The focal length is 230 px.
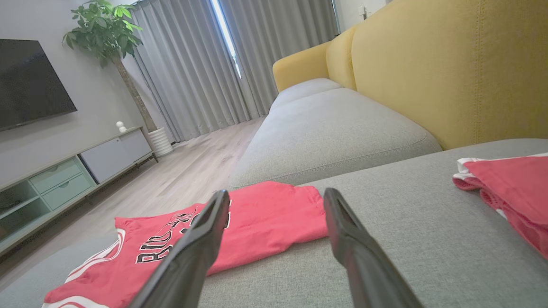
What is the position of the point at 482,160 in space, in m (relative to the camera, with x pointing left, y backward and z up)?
(-0.227, -0.249, -0.007)

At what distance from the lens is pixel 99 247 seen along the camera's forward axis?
1.423ft

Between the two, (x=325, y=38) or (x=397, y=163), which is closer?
(x=397, y=163)

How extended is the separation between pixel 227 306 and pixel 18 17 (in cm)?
334.8

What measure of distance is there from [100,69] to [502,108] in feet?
12.07

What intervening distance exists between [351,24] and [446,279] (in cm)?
268.4

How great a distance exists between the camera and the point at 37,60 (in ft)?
7.05

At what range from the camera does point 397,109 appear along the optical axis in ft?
2.62

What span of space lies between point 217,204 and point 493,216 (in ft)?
0.94

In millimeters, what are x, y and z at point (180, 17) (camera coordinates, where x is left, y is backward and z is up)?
(1277, -3339, 1857)

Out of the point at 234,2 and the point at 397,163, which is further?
the point at 234,2

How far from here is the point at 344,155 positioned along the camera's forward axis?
1.871 feet

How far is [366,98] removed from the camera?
1.01 metres

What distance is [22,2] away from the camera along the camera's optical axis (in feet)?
7.26

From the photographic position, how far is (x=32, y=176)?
5.308 feet

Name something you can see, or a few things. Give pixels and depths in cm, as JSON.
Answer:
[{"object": "jersey", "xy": [254, 225], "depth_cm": 31.1}, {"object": "yellow backrest", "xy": [467, 60], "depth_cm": 44.9}]

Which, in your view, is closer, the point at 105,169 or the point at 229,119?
the point at 105,169

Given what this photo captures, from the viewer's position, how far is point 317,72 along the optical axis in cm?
259.3
